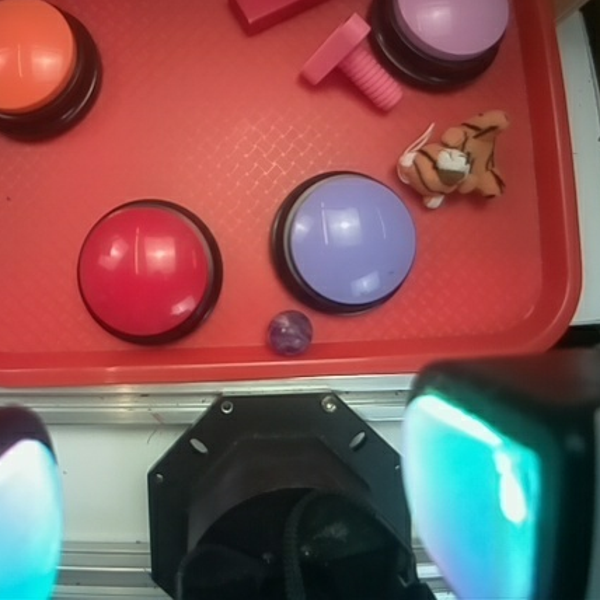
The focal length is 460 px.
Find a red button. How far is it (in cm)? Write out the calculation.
Position in the image: (147, 271)
Opposite edges: (77, 272), (220, 272)
Size in the image = 220 - 77 = 143 px
Actual size ~ 8.2 cm
Depth = focal length * actual size / size in the image = 460 * 8.2 / 143 = 26.4 cm
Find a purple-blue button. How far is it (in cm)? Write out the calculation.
Position in the image: (348, 241)
Opposite edges: (295, 292), (395, 192)
Size in the image = sqrt((395 - 295)**2 + (292 - 192)**2) = 141 px
Actual size ~ 8.2 cm
Depth = focal length * actual size / size in the image = 460 * 8.2 / 141 = 26.8 cm
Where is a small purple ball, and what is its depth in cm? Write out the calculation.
Position in the image: (290, 332)
Opposite edges: (290, 310), (290, 355)
Size in the image = 355 - 310 = 45 px
Actual size ~ 2.7 cm
Depth = focal length * actual size / size in the image = 460 * 2.7 / 45 = 27.6 cm
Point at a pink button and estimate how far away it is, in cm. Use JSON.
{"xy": [447, 11], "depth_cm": 26.5}
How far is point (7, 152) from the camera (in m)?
0.294
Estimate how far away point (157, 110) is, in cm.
29.7
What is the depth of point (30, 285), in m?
0.291
